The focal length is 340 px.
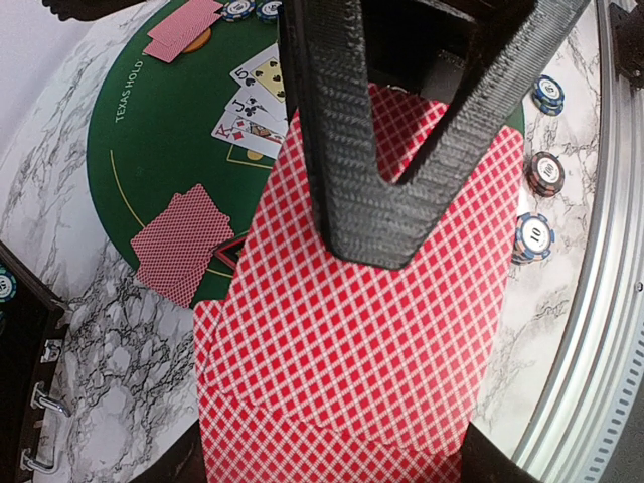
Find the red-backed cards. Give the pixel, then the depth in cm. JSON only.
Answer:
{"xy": [362, 342], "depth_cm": 7.2}

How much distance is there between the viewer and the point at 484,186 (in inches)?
2.99

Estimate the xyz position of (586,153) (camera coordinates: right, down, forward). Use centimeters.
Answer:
(27.8, -10.2, 28.3)

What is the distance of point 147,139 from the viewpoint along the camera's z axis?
0.302m

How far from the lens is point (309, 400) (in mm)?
70

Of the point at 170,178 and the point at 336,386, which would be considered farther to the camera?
the point at 170,178

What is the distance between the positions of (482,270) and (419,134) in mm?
35

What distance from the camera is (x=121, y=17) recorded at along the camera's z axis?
0.351 meters

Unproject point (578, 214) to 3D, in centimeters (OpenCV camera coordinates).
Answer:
(24.6, -3.3, 27.2)

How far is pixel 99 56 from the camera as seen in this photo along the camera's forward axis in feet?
1.105

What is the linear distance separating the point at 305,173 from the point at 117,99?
1.222 feet

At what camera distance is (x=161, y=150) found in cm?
29.8

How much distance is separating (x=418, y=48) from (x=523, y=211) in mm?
237

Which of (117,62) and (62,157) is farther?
(117,62)

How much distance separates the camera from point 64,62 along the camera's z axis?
1.123 ft

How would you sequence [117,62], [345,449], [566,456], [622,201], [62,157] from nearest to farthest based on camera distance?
[345,449] → [566,456] → [622,201] → [62,157] → [117,62]

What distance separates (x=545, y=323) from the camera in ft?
0.839
